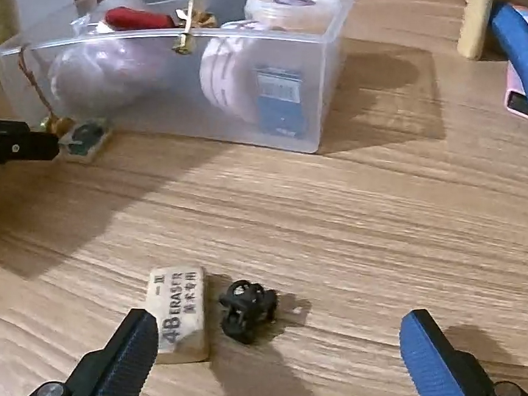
Q: If the photo were mistakenly rotated 180 degrees and then flipped left-to-right, which side of centre would the white eraser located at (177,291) be on, right or left?
A: left
Q: Ignoring the half of the frame that the white eraser is missing from, which half remains to look at, right or left?
A: left
